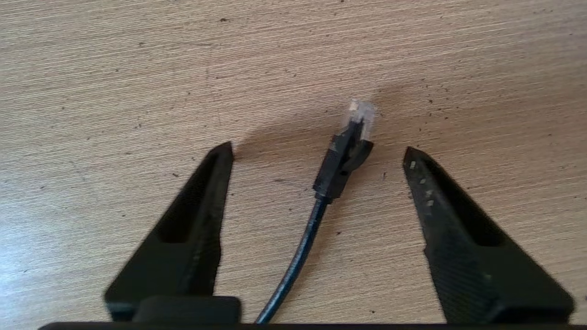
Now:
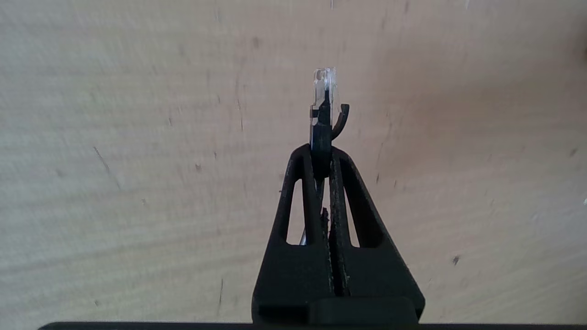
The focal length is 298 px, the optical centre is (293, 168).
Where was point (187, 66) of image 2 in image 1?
[160, 61]
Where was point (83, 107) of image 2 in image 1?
[66, 119]
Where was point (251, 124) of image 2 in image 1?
[246, 119]
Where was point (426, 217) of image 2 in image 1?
[535, 234]
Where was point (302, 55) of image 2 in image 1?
[301, 23]
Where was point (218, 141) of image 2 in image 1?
[207, 144]
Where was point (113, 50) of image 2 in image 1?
[85, 56]
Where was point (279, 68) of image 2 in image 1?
[272, 46]
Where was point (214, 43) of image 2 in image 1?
[187, 28]
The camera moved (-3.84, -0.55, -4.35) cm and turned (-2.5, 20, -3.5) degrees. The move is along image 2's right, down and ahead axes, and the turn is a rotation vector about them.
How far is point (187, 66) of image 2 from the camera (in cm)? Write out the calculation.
Match in image 1: (160, 61)
Lens distortion: small
Without the rotation = (160, 61) rotated by (2.5, -20, 3.5) degrees = (10, 1)
Parallax in x = 10 - 187 = -177 px
Pixels from centre = 10 - 293 = -283 px
Depth = (focal length * move right - pixels from centre * move ahead) / parallax = (298 * (-3.84) - (-283) * (-4.35)) / (-177) = (-1144.32 - 1231.05) / (-177) = -2375.37 / (-177) = 13.4 cm
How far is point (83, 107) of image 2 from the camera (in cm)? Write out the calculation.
Match in image 1: (66, 119)
Lens distortion: small
Without the rotation = (66, 119) rotated by (2.5, -20, 3.5) degrees = (-170, 54)
Parallax in x = -170 - 83 = -253 px
Pixels from centre = -170 - 293 = -463 px
Depth = (focal length * move right - pixels from centre * move ahead) / parallax = (298 * (-3.84) - (-463) * (-4.35)) / (-253) = (-1144.32 - 2014.05) / (-253) = -3158.37 / (-253) = 12.5 cm
